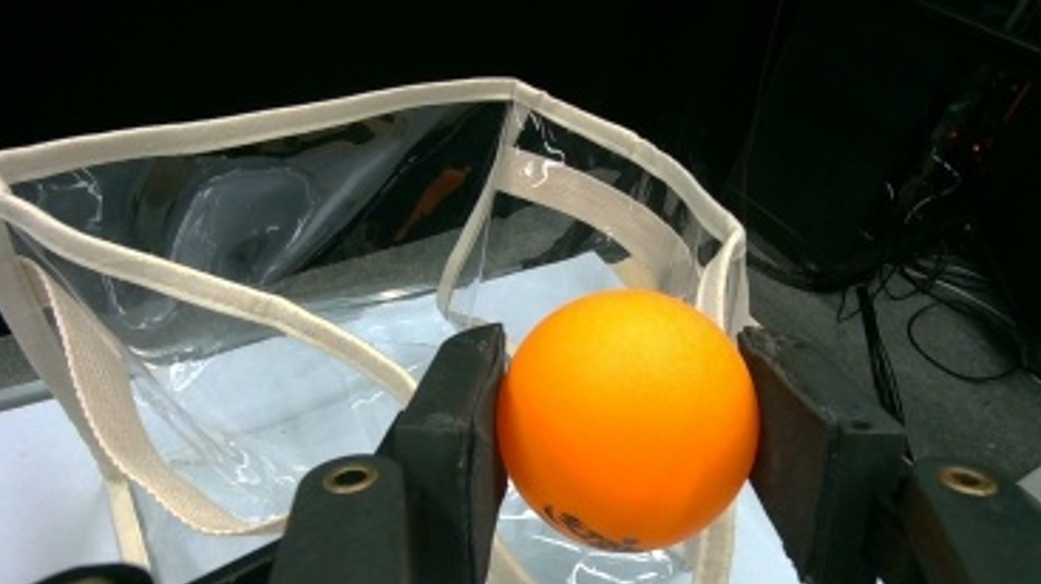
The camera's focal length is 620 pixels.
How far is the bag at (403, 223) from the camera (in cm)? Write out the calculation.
Real span ≈ 27.5 cm
Edges: (46, 385), (615, 128)
Span in pixels = √((615 − 46)² + (385 − 128)²) = 624 px
Distance from the camera = focal length × real span ÷ span in pixels = 620 × 27.5 ÷ 624 = 27.3 cm
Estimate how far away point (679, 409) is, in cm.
8.1
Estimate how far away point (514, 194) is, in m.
0.35
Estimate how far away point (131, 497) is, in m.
0.33
